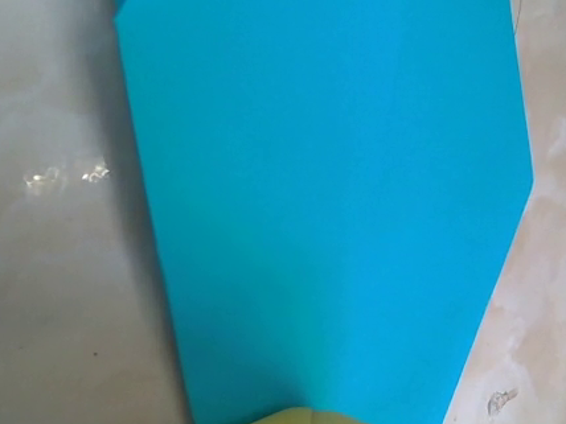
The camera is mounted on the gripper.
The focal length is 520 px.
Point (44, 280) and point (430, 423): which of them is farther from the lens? point (430, 423)
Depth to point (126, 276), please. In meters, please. 0.074
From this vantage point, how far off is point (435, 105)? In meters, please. 0.109
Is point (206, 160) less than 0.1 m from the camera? yep
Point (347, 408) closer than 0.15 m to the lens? yep
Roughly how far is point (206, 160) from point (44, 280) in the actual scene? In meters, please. 0.028
